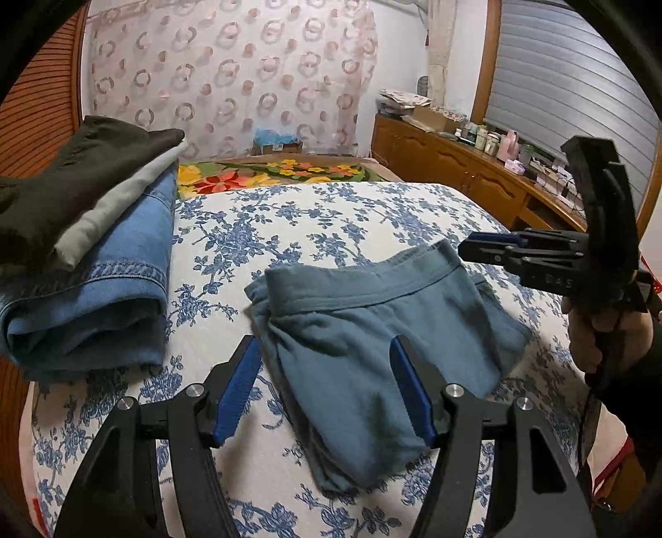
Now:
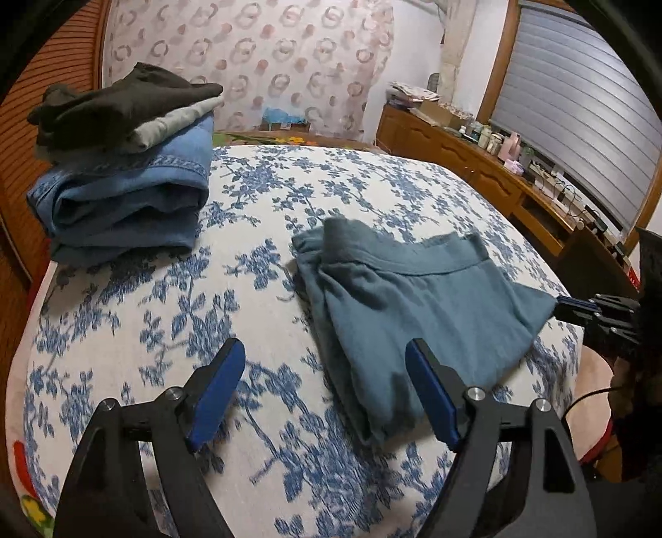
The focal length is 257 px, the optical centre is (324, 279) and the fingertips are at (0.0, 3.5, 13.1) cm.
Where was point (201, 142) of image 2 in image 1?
[151, 226]
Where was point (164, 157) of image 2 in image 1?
[103, 264]
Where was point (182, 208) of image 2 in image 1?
[139, 321]
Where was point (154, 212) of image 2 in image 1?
[109, 331]
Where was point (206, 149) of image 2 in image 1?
[157, 234]
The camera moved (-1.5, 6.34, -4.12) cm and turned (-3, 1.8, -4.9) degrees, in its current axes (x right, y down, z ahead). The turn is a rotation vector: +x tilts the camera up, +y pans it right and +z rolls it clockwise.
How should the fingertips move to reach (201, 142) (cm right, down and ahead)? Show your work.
In image 1: (151, 226)
Lens distortion: significant, but it mostly cancels in the depth
Corrected for the turn = (151, 226) rotated by (3, -1.8, 4.9) degrees = (142, 195)
Parallax in x = 142 − 201 = -59 px
Pixels from centre = 142 − 324 = -182 px
Depth = (focal length × move right − pixels from centre × move ahead) ÷ parallax = (257 × (-1.5) − (-182) × (-4.12)) ÷ (-59) = (-385.5 − 749.84) ÷ (-59) = -1135.34 ÷ (-59) = 19.2 cm
Right of the camera ≈ -11.2 cm
Down from the camera ≈ -12.5 cm
Offset = (right, down, depth) − fingertips = (-11.2, -12.5, 19.2) − (0.0, 3.5, 13.1) = (-11.2, -16.0, 6.1) cm
Is that point where the fingertips would close? no
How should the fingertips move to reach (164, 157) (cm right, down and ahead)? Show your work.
In image 1: (103, 264)
Lens distortion: too large to triangulate
Depth ≈ 14.4 cm
Right of the camera ≈ -11.5 cm
Down from the camera ≈ -8.9 cm
Offset = (right, down, depth) − fingertips = (-11.5, -8.9, 14.4) − (0.0, 3.5, 13.1) = (-11.5, -12.4, 1.3) cm
Is that point where the fingertips would close? no
